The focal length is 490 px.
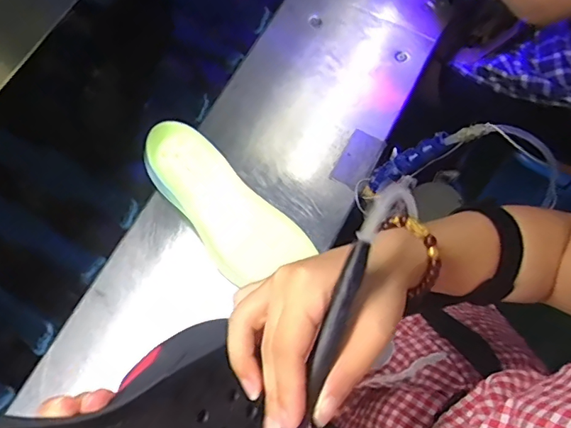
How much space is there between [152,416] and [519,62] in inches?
31.89

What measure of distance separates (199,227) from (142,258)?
81 millimetres

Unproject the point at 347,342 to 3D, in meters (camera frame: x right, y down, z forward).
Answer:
(0.032, 0.067, 0.257)

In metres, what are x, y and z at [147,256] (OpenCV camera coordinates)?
(-0.173, 0.054, 0.617)

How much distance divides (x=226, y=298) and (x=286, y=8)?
1.532 ft

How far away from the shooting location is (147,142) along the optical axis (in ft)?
2.04

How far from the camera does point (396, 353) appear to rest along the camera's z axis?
514mm

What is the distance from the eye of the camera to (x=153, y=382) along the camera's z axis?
0.856 ft

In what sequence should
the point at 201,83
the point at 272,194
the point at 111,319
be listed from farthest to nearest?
the point at 201,83, the point at 272,194, the point at 111,319

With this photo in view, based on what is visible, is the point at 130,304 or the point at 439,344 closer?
the point at 439,344

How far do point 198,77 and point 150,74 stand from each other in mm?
85

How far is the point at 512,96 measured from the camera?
2.748 ft

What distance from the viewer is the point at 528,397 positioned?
0.976ft

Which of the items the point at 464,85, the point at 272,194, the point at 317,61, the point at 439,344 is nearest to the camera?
the point at 439,344

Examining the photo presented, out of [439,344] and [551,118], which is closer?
[439,344]

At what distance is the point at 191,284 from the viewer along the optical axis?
0.60 metres

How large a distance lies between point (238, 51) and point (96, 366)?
52.8cm

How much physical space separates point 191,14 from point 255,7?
0.11m

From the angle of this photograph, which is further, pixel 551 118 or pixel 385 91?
pixel 551 118

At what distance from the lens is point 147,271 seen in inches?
23.99

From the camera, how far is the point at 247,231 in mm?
608

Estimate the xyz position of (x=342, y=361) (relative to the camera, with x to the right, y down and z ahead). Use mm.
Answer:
(30, 77, 257)

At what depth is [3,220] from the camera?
691mm
